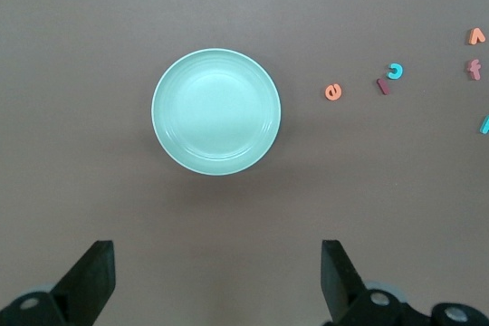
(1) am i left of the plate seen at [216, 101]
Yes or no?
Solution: no
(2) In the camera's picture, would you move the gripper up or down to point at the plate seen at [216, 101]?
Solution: up
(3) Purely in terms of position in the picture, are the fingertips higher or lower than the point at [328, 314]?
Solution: higher
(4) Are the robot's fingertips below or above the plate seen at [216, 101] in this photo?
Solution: below
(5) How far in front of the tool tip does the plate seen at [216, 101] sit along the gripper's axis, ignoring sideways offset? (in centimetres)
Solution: 39.6 cm
